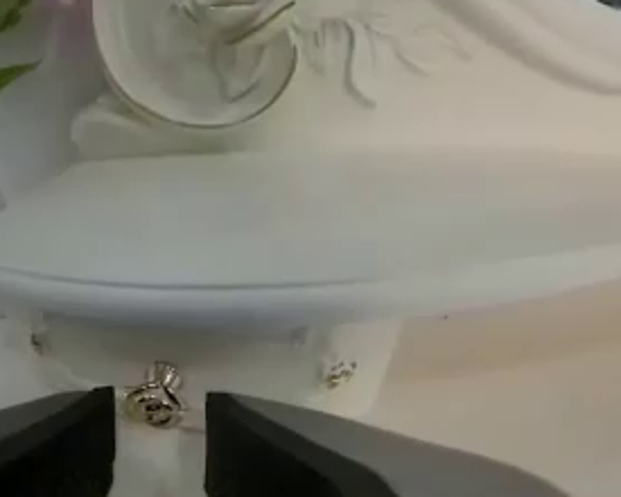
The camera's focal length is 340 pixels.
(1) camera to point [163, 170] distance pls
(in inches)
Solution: 6.6 in.
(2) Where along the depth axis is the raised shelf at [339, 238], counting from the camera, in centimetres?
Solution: 11.5 cm.
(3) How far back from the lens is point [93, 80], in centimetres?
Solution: 16.1 cm.
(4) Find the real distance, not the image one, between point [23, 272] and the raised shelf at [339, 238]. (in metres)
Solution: 0.104 m.
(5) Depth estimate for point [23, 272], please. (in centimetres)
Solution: 8.1 cm.
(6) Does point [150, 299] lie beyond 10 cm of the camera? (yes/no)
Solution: No.
